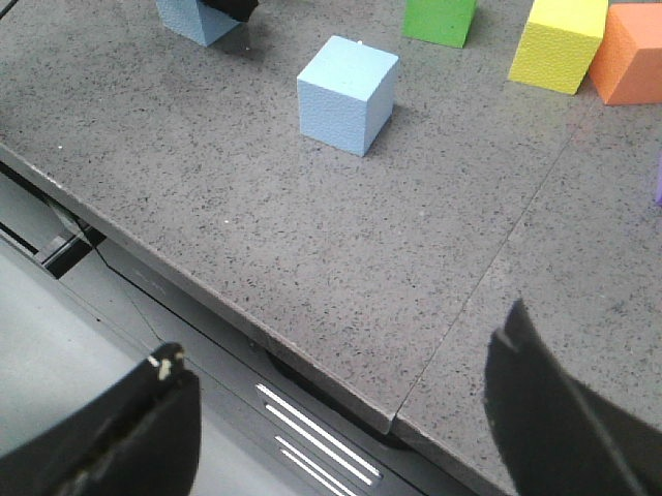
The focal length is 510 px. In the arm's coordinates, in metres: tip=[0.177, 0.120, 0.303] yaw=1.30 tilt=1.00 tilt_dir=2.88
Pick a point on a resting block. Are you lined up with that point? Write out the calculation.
Resting block: pixel (345, 87)
Spot straight below the gripper: below the picture
Gap right in the picture ≈ 0.007 m
Gap up in the picture ≈ 0.269 m
Picture right, in the arm's axes = (cos(yaw), sin(yaw)) = (cos(1.30), sin(1.30)) = (0.267, 0.964)
Picture up, in the arm's axes = (-sin(yaw), cos(yaw)) = (-0.964, 0.267)
Move = gap right · picture right + gap up · picture up = 0.007 · (0.267, 0.964) + 0.269 · (-0.964, 0.267) = (-0.257, 0.079) m
Target = tip + move = (0.177, 0.120) + (-0.257, 0.079) = (-0.080, 0.199) m
Distance to move = √((-0.257)² + 0.079²) = 0.269 m
Lined up (within 0.02 m)? 0.269 ≥ 0.02, so no
